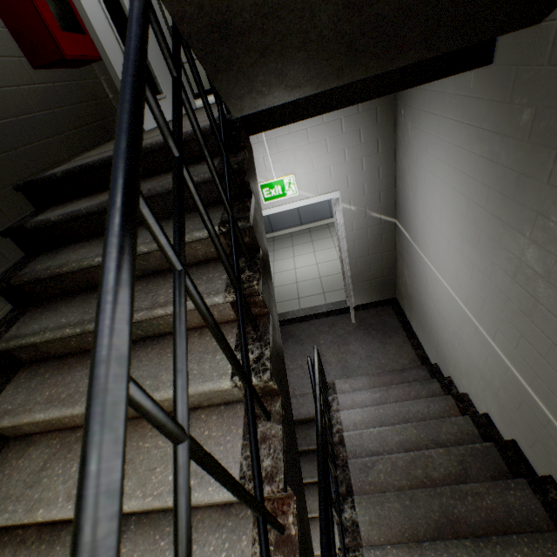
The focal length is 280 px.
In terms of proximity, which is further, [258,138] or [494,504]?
[258,138]

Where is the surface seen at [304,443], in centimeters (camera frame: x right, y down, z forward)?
(33, 213, 360)

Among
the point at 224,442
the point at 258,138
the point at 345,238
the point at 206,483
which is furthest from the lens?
the point at 345,238

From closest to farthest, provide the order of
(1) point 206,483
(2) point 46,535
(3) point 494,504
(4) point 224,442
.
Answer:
(1) point 206,483
(4) point 224,442
(2) point 46,535
(3) point 494,504

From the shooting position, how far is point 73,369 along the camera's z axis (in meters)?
1.33

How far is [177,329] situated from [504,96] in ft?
7.03

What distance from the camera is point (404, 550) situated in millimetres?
1688

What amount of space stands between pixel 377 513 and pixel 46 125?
3.76m

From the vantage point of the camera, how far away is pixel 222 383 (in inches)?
41.7

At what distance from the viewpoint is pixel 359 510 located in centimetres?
202

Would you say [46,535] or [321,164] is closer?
[46,535]

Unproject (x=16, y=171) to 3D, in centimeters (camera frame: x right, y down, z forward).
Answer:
(-171, -69, 181)

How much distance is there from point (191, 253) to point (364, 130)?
2.84 meters

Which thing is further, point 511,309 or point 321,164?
point 321,164

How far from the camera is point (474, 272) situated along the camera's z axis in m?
2.29

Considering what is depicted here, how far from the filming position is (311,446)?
11.7 ft

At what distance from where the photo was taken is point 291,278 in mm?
6047

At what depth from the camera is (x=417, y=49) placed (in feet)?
4.15

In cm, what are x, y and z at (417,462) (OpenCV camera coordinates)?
(114, 151, 229)

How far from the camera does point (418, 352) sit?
3984 millimetres

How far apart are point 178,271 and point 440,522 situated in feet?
8.01

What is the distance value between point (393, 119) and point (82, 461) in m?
3.86

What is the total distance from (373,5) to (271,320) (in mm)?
1225
